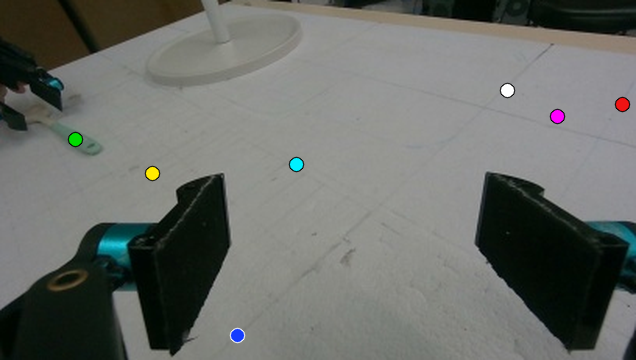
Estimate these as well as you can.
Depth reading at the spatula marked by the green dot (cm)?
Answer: Approximately 32.2 cm
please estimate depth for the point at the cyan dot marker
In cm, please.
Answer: Approximately 23.9 cm
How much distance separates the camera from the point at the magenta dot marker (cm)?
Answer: Approximately 22.8 cm
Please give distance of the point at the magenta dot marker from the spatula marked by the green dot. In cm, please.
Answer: Approximately 40.5 cm
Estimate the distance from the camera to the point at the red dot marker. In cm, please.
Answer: Approximately 22.4 cm
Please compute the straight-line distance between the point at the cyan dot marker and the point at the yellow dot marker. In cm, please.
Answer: Approximately 11.7 cm
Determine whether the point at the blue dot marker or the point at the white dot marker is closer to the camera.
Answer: The point at the blue dot marker
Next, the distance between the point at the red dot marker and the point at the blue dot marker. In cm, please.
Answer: Approximately 27.6 cm
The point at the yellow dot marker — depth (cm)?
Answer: Approximately 26.3 cm
